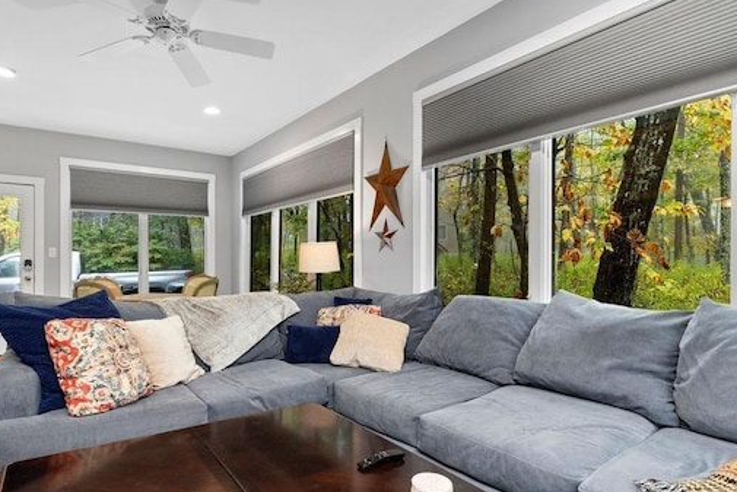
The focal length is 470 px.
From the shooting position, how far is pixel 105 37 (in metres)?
3.17

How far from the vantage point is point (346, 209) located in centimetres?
446

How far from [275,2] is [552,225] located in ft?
7.00

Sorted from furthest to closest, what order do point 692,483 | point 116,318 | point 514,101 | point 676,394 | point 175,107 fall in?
1. point 175,107
2. point 514,101
3. point 116,318
4. point 676,394
5. point 692,483

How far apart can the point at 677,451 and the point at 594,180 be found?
61.2 inches

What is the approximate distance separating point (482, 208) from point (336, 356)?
1.42m

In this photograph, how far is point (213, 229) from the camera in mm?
6367

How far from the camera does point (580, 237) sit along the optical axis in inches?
106

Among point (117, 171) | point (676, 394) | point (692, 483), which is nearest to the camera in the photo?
point (692, 483)

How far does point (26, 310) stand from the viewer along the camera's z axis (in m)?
1.95

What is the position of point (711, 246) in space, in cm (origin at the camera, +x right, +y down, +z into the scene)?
(151, 1, 220)

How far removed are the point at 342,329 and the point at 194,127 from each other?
357 cm

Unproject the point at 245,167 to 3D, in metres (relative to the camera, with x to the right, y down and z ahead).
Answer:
(-1.65, -1.05, 6.17)

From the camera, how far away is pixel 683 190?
2294mm

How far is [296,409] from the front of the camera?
5.71ft

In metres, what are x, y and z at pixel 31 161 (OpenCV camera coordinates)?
(-3.83, -0.96, 5.05)

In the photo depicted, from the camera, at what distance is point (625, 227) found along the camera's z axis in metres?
2.49

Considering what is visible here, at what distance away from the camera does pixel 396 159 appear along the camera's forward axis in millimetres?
3711

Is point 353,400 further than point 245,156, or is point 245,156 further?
point 245,156

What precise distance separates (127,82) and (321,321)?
2.75 meters

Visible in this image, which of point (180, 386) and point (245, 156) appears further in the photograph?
point (245, 156)

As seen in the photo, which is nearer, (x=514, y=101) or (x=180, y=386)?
(x=180, y=386)

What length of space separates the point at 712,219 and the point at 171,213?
569 centimetres
